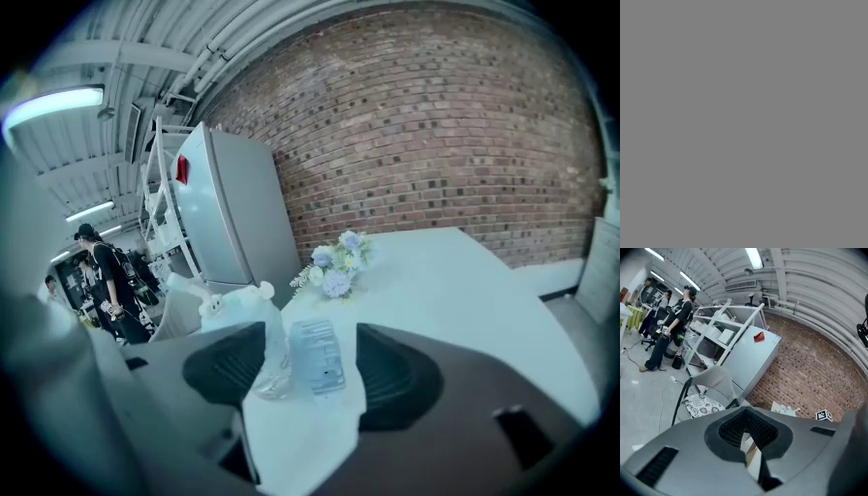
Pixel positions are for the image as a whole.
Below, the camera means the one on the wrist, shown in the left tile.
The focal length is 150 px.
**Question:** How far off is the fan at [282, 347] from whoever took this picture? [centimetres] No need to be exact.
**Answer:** Close to 16 cm.

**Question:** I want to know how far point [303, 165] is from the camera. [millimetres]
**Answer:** Somewhere near 981 mm.

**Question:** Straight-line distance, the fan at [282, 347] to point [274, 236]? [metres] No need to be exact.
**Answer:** Around 0.84 m.

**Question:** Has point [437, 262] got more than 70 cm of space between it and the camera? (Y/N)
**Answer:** N.

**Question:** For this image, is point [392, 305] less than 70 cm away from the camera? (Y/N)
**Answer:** Y.

